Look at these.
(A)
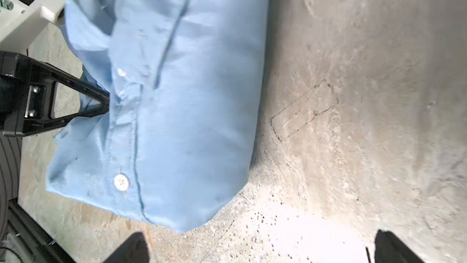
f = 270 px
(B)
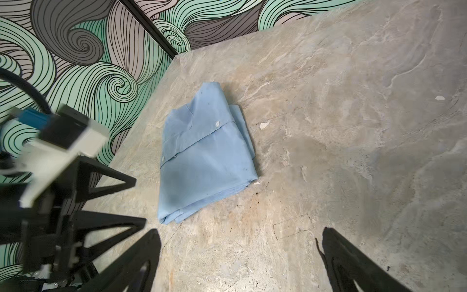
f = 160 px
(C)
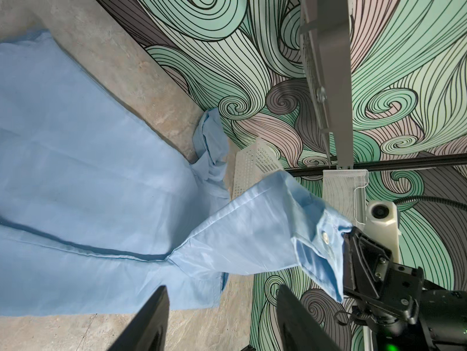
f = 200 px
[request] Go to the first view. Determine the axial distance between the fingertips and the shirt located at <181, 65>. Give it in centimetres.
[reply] 9.9 centimeters
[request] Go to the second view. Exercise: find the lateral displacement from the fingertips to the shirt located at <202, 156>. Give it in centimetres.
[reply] 7.4 centimeters to the left
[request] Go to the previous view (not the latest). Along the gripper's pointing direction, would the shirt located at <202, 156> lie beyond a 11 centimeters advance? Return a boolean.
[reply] True
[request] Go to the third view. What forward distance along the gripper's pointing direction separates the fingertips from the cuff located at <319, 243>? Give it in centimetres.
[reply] 8.3 centimeters
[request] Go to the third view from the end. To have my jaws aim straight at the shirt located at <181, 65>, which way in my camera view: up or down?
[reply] Up
